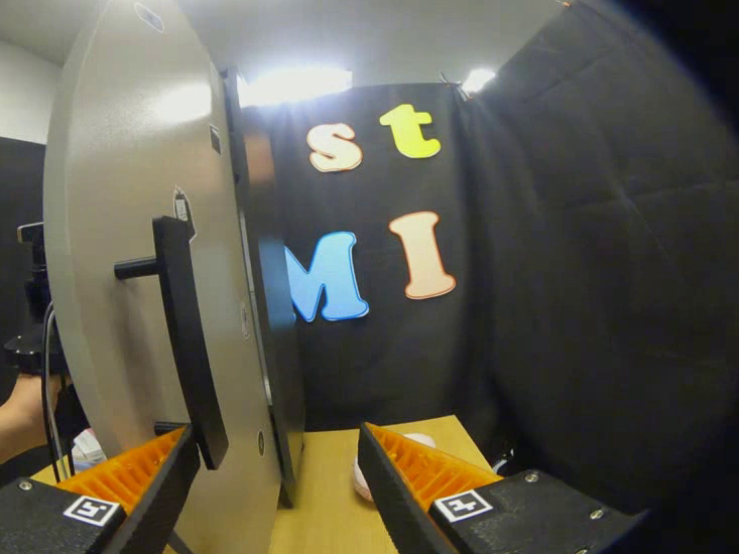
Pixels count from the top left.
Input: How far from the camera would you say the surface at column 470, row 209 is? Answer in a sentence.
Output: It's roughly 1021 mm from the lens.
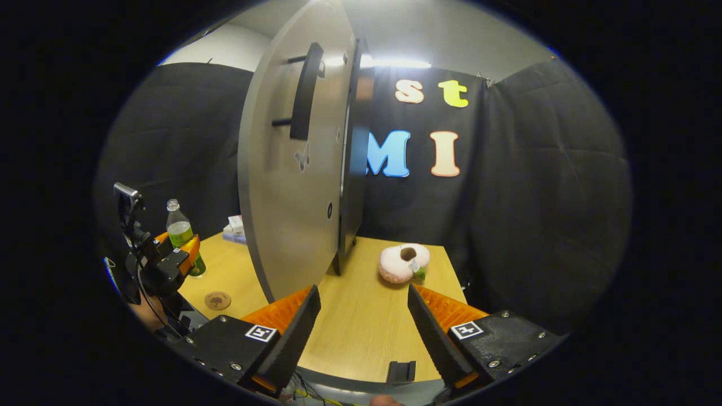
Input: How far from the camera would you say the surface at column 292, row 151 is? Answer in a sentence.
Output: It's roughly 209 mm from the lens.
